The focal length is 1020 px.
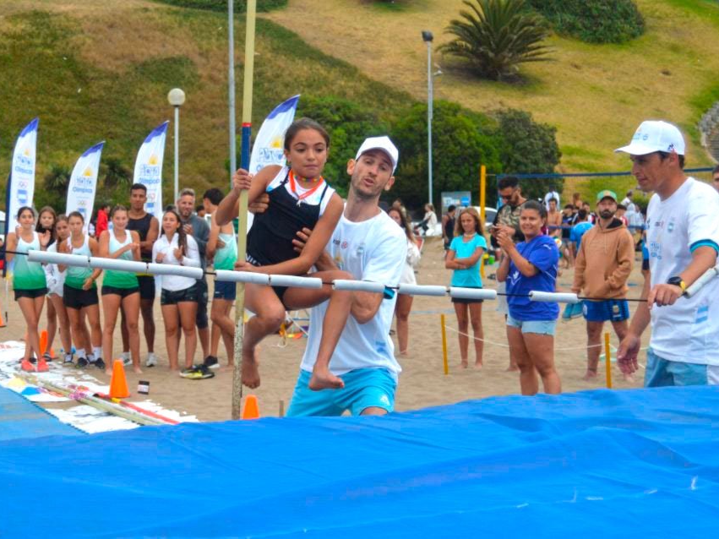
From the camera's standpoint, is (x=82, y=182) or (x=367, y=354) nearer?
(x=367, y=354)

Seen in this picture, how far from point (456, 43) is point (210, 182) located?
75.2 ft

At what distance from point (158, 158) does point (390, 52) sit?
47041mm

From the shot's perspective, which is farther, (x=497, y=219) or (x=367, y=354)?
(x=497, y=219)

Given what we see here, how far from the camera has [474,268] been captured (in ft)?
36.9

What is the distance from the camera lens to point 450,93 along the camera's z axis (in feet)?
193

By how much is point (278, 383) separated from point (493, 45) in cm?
5309

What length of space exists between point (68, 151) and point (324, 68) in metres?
17.5

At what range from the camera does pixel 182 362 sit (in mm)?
11942

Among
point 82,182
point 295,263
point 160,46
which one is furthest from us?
point 160,46

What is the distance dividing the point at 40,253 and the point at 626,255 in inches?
266

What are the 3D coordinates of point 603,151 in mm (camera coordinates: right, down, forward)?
(12793, -6178, 53883)

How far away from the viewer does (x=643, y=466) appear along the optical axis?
306 cm

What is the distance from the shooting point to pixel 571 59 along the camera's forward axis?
66.7 metres

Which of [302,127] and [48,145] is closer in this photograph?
[302,127]

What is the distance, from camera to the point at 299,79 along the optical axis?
55808 mm

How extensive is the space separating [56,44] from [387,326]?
2149 inches

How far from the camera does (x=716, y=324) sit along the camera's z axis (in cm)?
485

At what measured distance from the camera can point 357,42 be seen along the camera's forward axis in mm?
64707

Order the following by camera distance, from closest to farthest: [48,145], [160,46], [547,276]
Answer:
[547,276] < [48,145] < [160,46]

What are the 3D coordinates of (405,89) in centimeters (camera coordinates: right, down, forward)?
(263, -1022, 5793)

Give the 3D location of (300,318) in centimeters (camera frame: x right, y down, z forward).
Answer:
(-87, 71, 1499)

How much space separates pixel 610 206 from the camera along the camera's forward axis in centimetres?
1004
